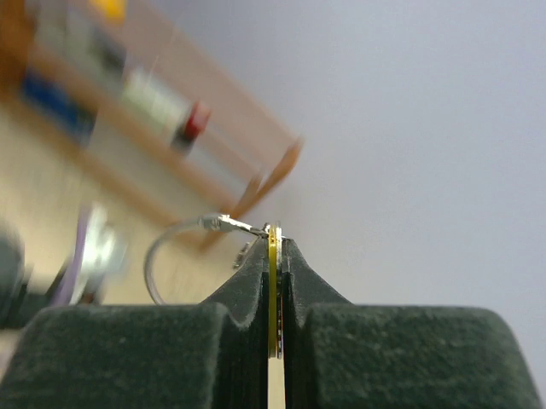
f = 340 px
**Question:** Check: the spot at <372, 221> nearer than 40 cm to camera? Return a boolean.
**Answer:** false

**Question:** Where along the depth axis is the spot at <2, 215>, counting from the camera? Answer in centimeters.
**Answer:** 52.9 cm

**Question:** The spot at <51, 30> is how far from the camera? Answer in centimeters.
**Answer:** 56.6 cm

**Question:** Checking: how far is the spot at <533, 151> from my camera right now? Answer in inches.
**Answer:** 20.1 in

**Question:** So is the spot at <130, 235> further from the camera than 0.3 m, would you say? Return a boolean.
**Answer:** true

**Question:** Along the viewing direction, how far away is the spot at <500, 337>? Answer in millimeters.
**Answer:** 32 mm

